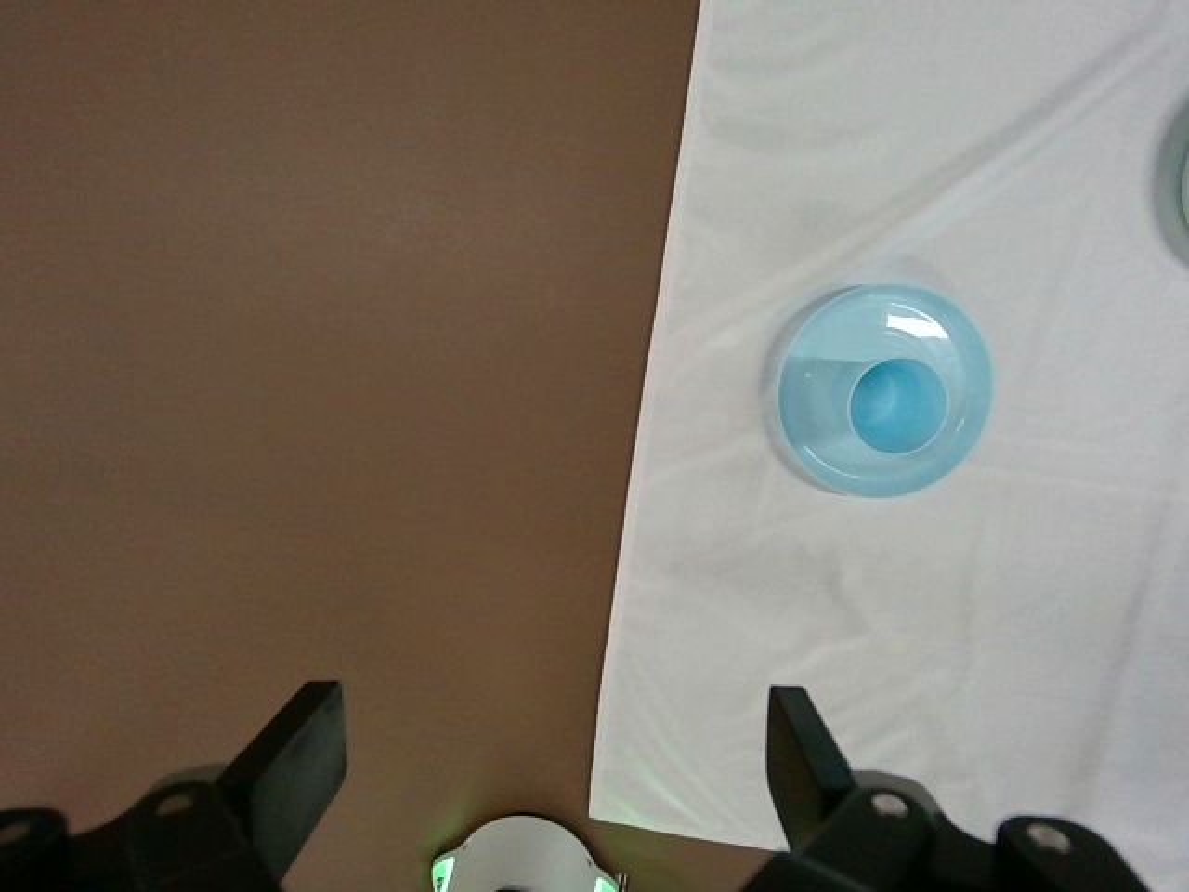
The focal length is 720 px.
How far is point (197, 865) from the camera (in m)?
0.086
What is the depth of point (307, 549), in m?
0.673
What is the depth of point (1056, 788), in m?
0.691
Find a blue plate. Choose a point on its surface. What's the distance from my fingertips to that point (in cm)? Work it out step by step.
Where the fingertips would meet: pixel (555, 726), depth ≈ 16.4 cm
Blue plate: pixel (885, 372), depth ≈ 59.8 cm
Forward = object depth − fingertip depth = 59.8 − 16.4 = 43.4 cm
Right of the fingertips ≈ 24.8 cm
Down from the fingertips ≈ -13.0 cm
Straight-line distance = √(forward² + right² + down²) = √(43.4² + 24.8² + (-13.0)²) = 51.6 cm
